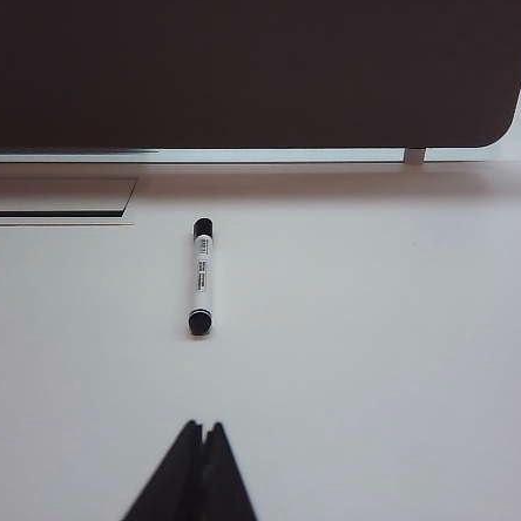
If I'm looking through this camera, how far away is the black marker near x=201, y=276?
about 15.3 in

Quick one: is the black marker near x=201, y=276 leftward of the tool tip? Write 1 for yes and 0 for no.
1

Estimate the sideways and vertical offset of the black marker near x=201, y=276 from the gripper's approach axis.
left: 1.5 in / down: 5.7 in

